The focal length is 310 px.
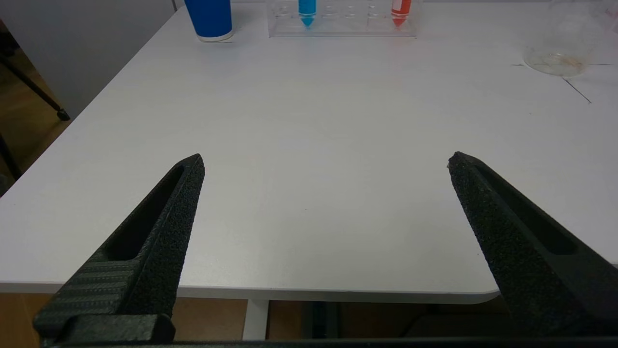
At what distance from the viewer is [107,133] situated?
0.377 m

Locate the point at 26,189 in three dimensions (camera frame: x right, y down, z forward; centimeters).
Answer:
(-29.0, 1.8, 32.0)

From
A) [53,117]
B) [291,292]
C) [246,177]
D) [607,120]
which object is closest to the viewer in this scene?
[291,292]

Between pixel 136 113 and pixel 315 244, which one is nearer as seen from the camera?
pixel 315 244

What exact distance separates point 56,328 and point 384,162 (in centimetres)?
30.6

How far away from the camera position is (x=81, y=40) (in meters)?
0.769

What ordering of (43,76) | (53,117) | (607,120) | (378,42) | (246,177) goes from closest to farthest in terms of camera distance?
1. (246,177)
2. (607,120)
3. (378,42)
4. (43,76)
5. (53,117)

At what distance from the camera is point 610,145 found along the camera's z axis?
346 mm

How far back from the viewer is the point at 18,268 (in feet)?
0.852

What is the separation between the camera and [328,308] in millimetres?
267

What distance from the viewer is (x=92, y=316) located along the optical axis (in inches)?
2.41

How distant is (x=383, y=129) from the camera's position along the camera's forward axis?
1.208 feet

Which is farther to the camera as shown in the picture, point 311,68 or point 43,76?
point 43,76

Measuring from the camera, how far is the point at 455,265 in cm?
25.2

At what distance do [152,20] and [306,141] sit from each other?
60.0cm

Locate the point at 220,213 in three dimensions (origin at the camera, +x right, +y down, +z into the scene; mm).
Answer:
(-80, 39, 293)

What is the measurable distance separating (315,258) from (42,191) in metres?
0.290

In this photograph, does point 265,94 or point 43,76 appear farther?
point 43,76

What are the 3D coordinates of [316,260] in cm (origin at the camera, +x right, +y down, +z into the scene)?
(0.8, 7.3, 25.8)

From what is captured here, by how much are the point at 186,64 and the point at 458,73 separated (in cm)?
40.1

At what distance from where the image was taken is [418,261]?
0.838 ft

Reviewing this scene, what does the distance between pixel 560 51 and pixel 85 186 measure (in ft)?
2.131

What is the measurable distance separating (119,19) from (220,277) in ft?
2.434
